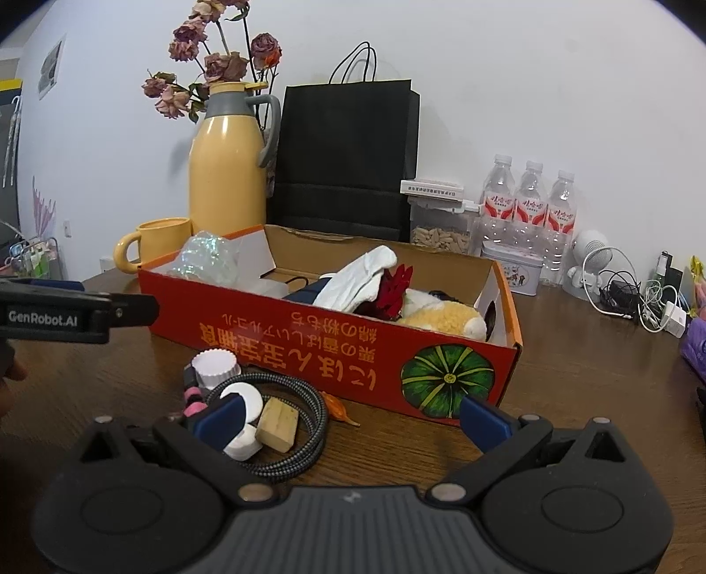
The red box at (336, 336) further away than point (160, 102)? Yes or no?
No
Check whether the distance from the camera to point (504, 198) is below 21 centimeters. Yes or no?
No
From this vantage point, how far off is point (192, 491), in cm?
5.1 centimeters
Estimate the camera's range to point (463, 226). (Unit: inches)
19.1 inches
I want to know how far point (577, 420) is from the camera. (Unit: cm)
21.7 centimeters
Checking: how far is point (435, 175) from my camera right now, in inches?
23.2 inches
